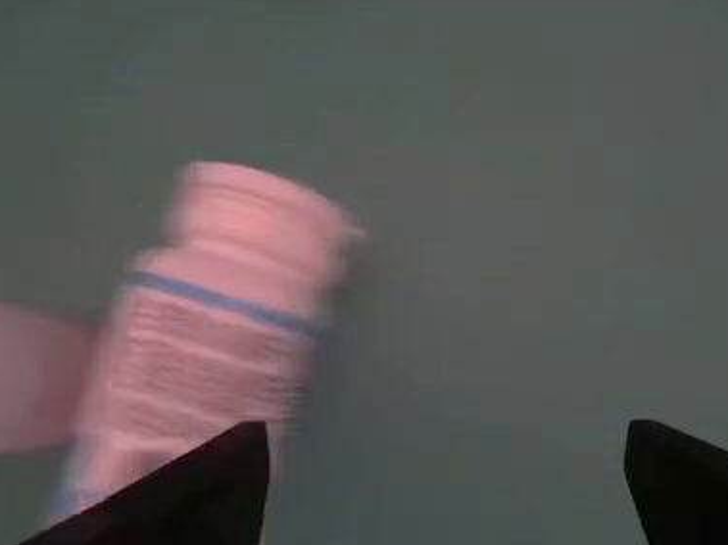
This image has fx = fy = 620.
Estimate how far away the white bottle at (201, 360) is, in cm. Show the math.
True size ~ 4.5 cm
Edge pixels: (109, 327), (295, 394)
Size in pixels = sqrt((295 - 109)**2 + (394 - 327)**2) = 198 px
Distance = focal length * true size / size in pixels = 620 * 4.5 / 198 = 14.1 cm
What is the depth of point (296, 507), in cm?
16.9
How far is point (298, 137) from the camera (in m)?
0.176
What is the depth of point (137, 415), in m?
0.136
